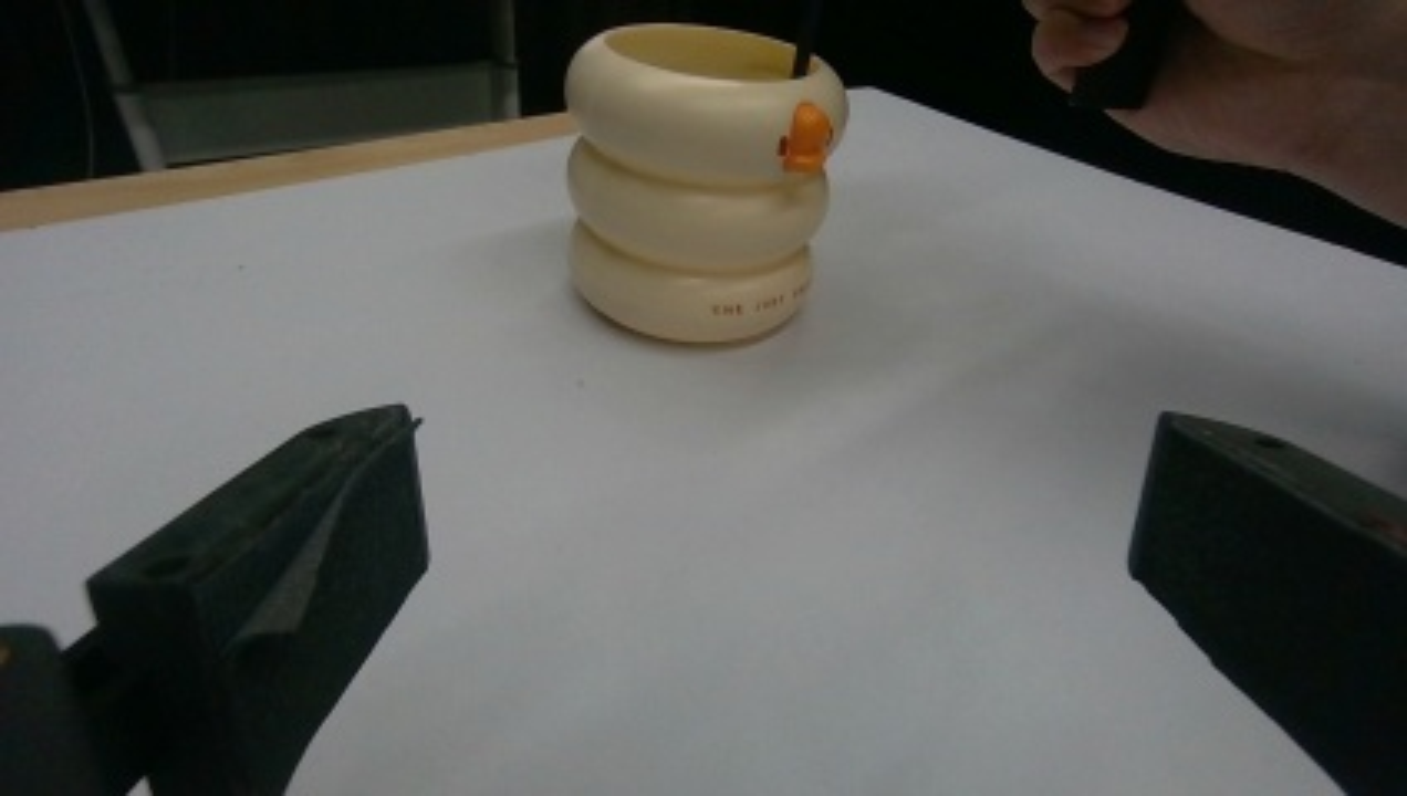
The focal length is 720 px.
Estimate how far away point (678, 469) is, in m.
0.232
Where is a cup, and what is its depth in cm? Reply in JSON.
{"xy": [711, 131], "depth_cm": 23.0}
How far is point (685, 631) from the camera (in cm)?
18.4
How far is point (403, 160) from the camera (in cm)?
44.8
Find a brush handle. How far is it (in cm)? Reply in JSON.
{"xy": [1110, 84], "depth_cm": 24.2}
